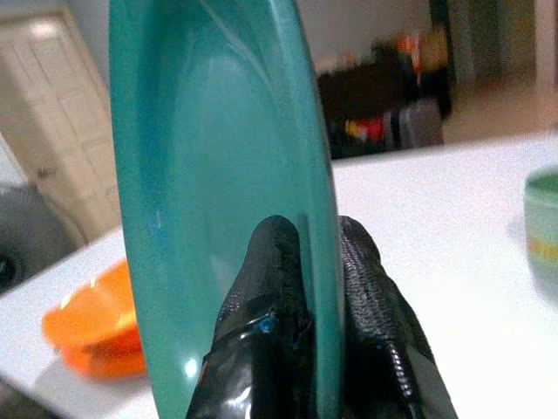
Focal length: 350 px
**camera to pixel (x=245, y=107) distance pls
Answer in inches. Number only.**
4.4

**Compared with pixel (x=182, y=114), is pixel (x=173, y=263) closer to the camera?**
no

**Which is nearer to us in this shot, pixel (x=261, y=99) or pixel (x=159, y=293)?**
pixel (x=261, y=99)

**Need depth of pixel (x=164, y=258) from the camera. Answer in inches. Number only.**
7.7

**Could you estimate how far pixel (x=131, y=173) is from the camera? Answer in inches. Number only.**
7.7

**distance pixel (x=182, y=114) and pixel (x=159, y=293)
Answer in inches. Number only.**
4.0

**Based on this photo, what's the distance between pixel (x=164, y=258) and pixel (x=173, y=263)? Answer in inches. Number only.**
0.3

